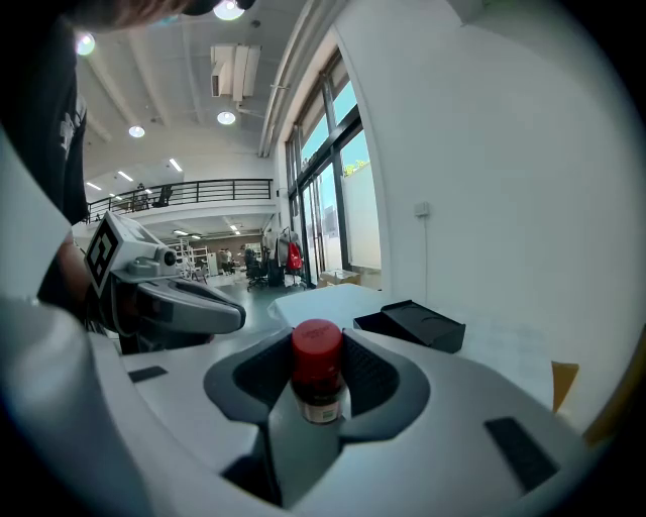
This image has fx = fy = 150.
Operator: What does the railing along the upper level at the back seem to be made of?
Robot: It seems to be made of dark painted metal.
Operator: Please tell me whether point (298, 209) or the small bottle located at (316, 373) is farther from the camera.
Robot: point (298, 209)
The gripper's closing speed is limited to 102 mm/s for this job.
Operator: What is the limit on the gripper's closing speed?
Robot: The closing speed is limited to 102 mm/s.
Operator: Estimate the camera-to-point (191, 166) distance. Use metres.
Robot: 3.76
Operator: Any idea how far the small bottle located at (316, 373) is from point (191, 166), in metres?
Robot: 6.53
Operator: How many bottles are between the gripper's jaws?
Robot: There is one bottle between the jaws.
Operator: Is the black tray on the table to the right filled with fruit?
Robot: No, it isn't.
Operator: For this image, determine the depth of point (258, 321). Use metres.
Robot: 2.14
